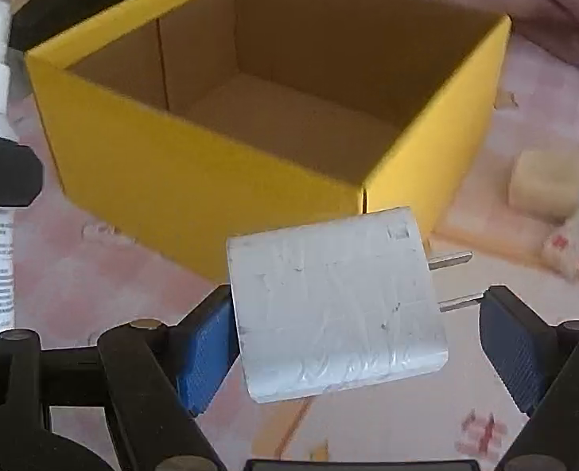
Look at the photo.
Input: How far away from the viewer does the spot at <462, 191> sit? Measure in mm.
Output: 415
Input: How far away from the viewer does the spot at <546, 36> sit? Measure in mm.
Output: 556
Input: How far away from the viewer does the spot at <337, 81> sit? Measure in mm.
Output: 457
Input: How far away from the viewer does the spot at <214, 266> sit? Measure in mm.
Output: 342
